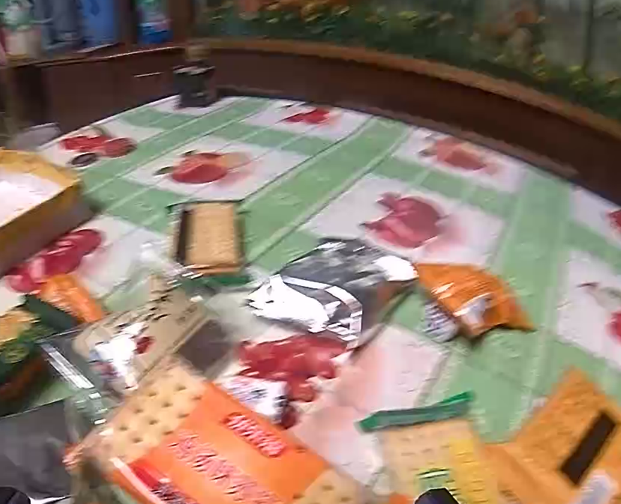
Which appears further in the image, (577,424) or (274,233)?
(274,233)

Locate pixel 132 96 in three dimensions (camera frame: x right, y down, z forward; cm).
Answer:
(-58.2, -57.1, 147.0)

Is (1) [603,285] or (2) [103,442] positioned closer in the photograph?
(2) [103,442]

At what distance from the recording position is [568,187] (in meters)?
0.485

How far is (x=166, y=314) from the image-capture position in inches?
8.41

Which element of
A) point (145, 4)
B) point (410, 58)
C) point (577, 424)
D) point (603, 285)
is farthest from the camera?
point (145, 4)

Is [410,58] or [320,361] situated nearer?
[320,361]

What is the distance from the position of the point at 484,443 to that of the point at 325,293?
4.61 inches

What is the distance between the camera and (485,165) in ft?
1.635

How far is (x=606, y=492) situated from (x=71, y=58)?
179.1cm

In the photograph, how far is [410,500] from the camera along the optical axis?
0.161 meters

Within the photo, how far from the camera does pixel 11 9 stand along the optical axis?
4.995 feet

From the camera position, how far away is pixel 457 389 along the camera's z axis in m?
0.235

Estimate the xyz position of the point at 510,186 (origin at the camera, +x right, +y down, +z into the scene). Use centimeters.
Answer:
(21.5, -7.9, 46.3)

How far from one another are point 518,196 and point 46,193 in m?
0.465

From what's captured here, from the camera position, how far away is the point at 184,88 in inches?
24.90

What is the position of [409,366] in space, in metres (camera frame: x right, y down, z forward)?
(0.056, 0.061, 0.246)

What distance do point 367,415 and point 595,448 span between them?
123mm

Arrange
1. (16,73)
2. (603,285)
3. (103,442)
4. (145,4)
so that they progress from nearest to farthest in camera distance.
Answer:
(103,442)
(603,285)
(145,4)
(16,73)

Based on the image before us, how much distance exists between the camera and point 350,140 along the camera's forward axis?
0.527 meters

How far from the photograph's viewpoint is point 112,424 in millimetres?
161

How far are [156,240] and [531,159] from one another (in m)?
1.060

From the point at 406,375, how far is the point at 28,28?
208.1 cm
